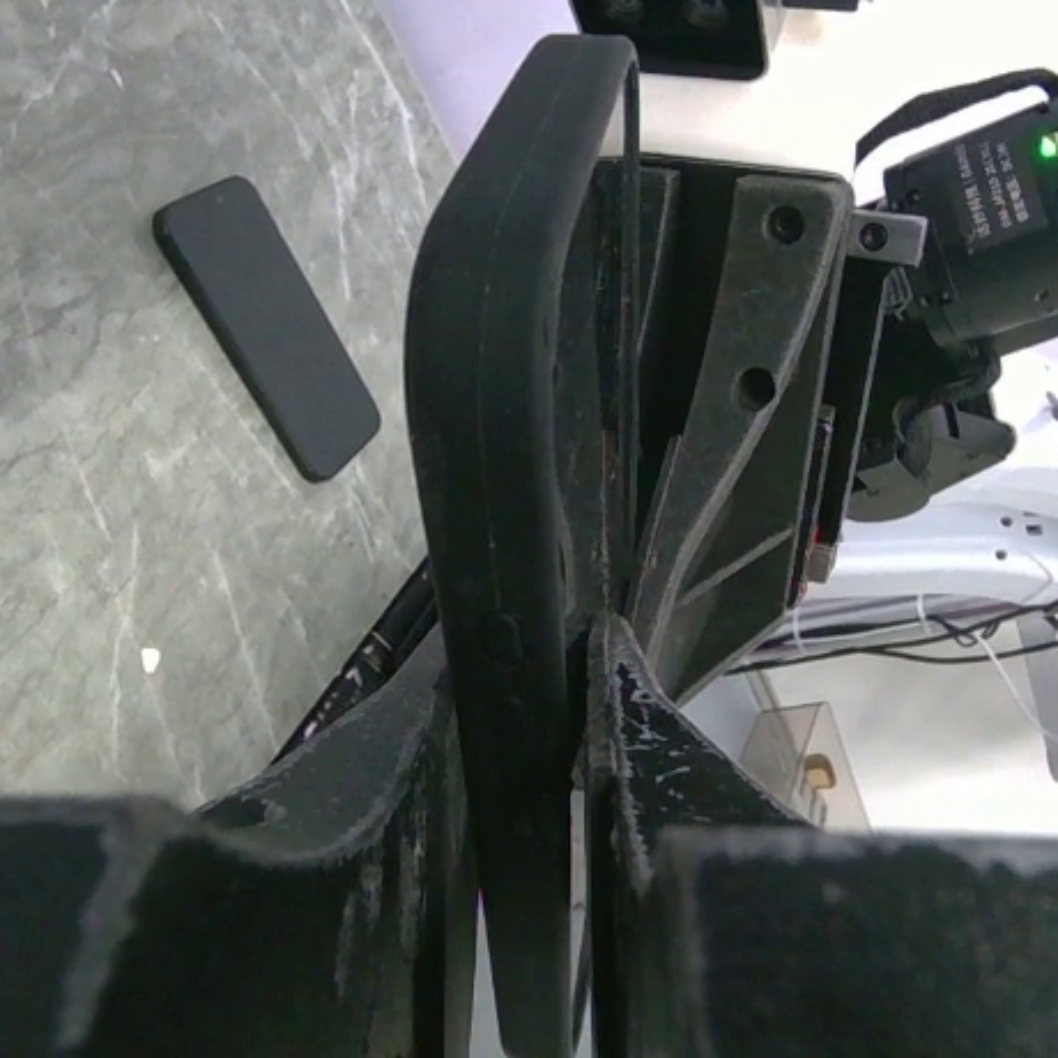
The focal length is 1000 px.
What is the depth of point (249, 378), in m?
0.471
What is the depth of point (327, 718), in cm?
46.5
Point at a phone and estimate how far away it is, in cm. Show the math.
Location: (215, 228)
Endpoints: (193, 193), (346, 463)
Span in the image = sqrt((346 - 193)^2 + (463 - 193)^2) = 310 px
Real span: about 14.7 cm
Distance = focal length * real span / span in the image = 1000 * 14.7 / 310 = 47.4 cm
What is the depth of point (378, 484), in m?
0.542
